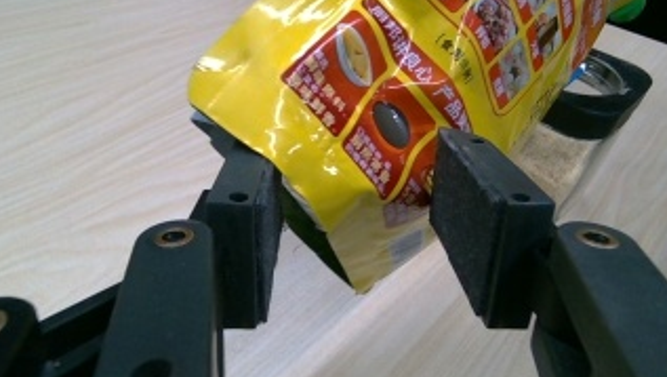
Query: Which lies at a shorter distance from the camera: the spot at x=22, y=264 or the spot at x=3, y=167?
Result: spot at x=22, y=264
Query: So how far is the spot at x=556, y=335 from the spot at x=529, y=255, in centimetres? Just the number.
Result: 1.3
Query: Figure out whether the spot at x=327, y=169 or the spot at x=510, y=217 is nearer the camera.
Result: spot at x=510, y=217
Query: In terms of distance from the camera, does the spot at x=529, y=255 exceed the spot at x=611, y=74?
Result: nope
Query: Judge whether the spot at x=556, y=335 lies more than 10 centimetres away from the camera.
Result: nope
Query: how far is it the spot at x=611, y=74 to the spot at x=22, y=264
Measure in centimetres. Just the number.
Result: 30.7
